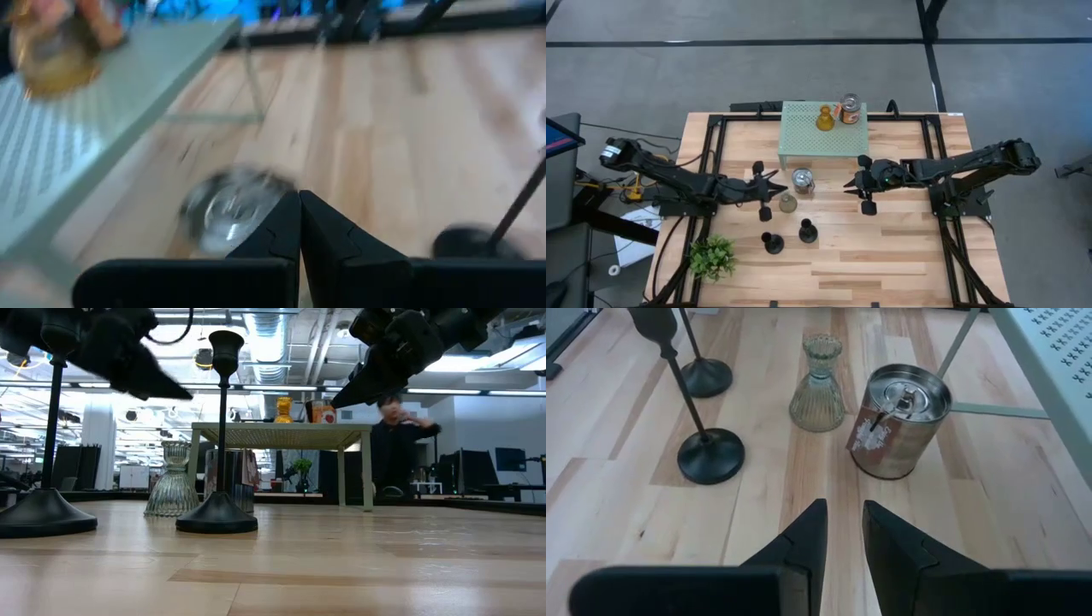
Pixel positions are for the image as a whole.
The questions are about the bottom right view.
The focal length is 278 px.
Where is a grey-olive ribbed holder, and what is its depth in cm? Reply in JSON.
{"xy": [819, 385], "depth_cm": 29.9}
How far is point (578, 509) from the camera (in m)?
0.253
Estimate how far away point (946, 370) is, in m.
0.310
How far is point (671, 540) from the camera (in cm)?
24.4
